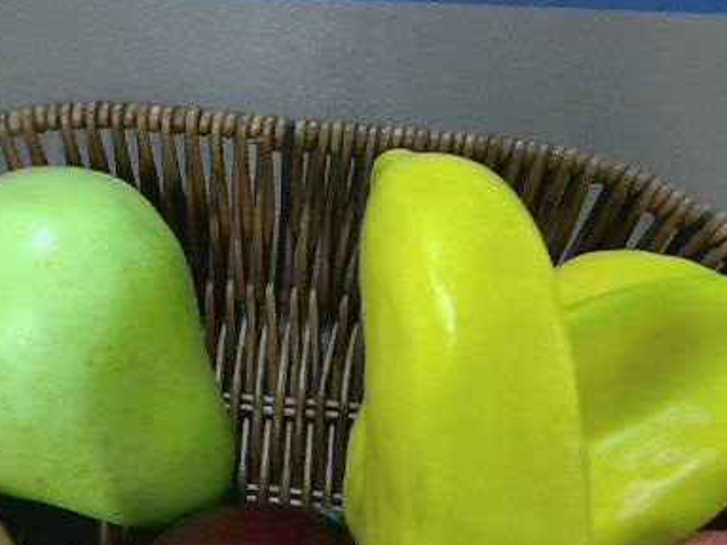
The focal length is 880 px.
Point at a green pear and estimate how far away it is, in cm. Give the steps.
Position in the image: (40, 367)
Opposite edges: (28, 498), (114, 176)
Apparent size = sqrt((114 - 28)**2 + (498 - 176)**2) = 333 px
True size ~ 7.1 cm
Depth = focal length * true size / apparent size = 880 * 7.1 / 333 = 18.8 cm
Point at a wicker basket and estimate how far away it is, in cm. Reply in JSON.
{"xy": [260, 192], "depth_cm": 23.5}
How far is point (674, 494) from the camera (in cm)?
16.3
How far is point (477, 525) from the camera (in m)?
0.121
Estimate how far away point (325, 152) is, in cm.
22.1
